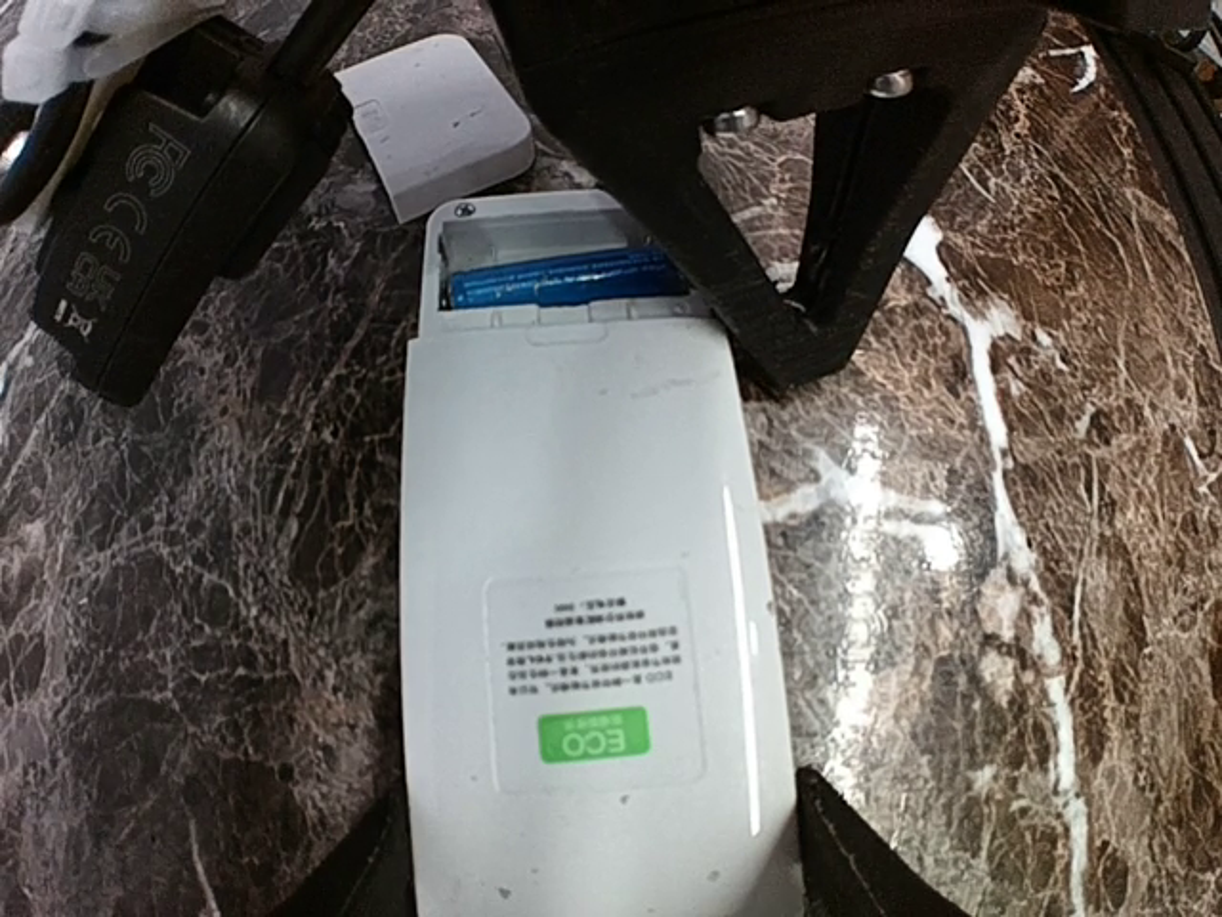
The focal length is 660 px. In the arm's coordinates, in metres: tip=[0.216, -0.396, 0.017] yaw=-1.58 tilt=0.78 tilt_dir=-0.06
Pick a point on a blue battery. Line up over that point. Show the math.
Blue battery: pixel (625, 272)
Where the gripper would land: (610, 808)
Gap right in the image ≈ 0.004 m
Gap up in the image ≈ 0.088 m
Image right, in the arm's axes = (cos(yaw), sin(yaw)) = (cos(-1.58), sin(-1.58)) = (-0.009, -1.000)
Image up, in the arm's axes = (-sin(yaw), cos(yaw)) = (1.000, -0.009)
Move = gap right * image right + gap up * image up = 0.004 * (-0.009, -1.000) + 0.088 * (1.000, -0.009) = (0.088, -0.005) m
Target = tip + move = (0.216, -0.396) + (0.088, -0.005) = (0.304, -0.401) m
Length of the move = sqrt(0.088^2 + (-0.005)^2) = 0.088 m
Already lined up (within 0.02 m)? 0.088 >= 0.02, so no
